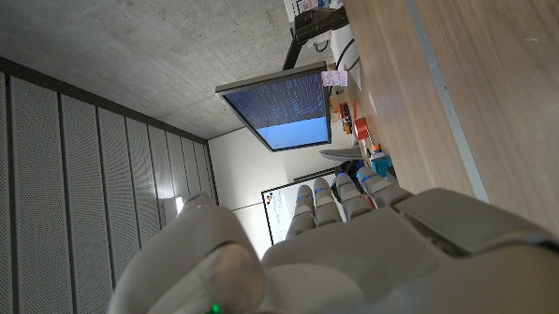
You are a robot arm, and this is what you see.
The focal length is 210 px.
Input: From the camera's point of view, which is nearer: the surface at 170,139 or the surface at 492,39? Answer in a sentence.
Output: Looking at the surface at 170,139 and the surface at 492,39, what sits nearer the lens is the surface at 492,39.
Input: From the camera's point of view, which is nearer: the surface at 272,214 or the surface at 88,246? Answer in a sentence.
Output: Looking at the surface at 272,214 and the surface at 88,246, what sits nearer the lens is the surface at 88,246.
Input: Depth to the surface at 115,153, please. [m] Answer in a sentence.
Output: Measured from the camera, the surface at 115,153 is 1.55 m away.
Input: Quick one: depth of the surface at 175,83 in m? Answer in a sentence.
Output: The surface at 175,83 appears at a camera distance of 1.62 m.
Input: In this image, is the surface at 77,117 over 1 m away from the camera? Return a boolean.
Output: true
